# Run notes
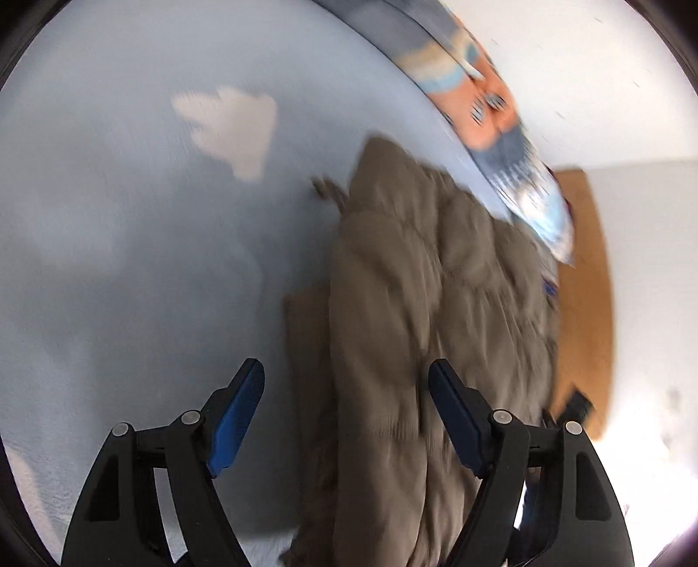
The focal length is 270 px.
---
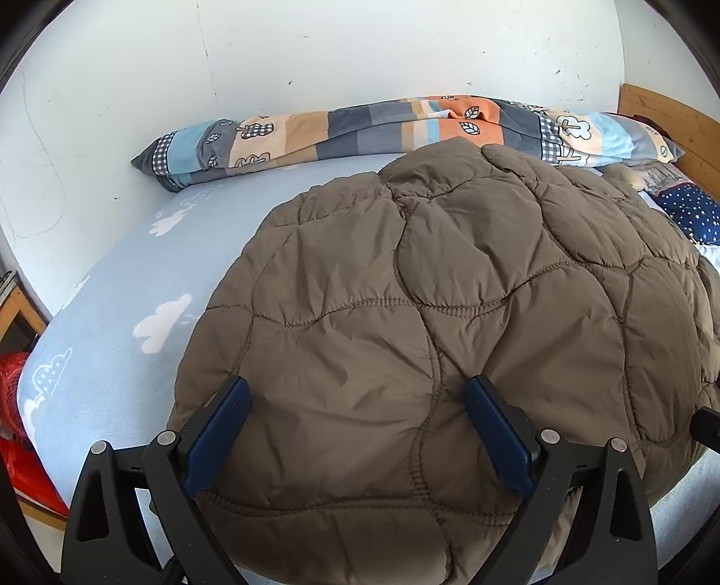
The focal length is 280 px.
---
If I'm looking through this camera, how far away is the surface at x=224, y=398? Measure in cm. approx. 8.8 cm
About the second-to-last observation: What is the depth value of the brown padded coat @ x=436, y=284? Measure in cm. approx. 14.0 cm
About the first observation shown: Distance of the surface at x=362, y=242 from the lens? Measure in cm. approx. 12.4 cm
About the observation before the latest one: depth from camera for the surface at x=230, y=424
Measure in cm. approx. 7.3 cm
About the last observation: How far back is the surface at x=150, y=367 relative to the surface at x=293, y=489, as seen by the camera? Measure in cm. approx. 15.1 cm
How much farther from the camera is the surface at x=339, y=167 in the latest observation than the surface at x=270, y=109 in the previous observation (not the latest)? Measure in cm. 42.0 cm
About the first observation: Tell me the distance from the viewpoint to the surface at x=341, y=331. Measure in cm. approx. 11.5 cm
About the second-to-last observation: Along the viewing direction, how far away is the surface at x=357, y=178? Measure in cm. approx. 14.0 cm
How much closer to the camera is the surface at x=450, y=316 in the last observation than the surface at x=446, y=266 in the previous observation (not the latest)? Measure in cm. 3.6 cm
